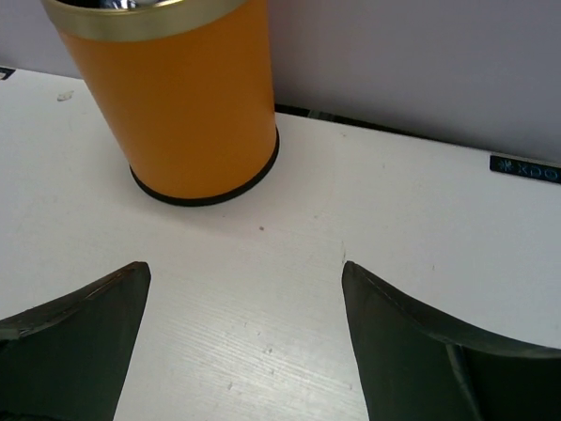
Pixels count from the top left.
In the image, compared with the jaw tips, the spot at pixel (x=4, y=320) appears lower.
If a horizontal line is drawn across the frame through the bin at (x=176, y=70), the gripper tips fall below it.
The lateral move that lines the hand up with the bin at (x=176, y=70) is 7.5 centimetres left.
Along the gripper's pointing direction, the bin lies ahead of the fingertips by 25.2 centimetres.
